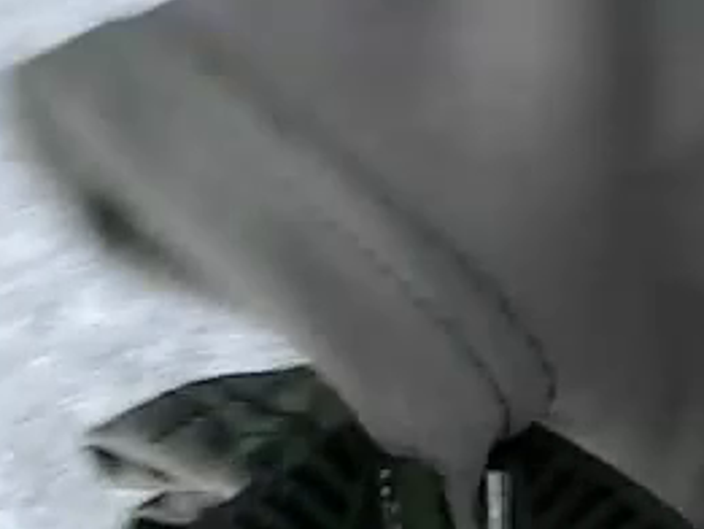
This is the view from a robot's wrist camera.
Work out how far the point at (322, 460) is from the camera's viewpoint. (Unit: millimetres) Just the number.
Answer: 120
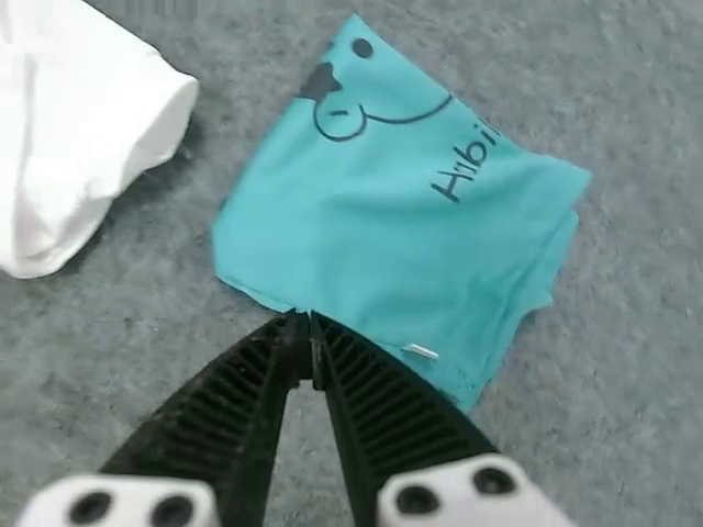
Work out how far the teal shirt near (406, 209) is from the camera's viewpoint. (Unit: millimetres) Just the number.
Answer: 245
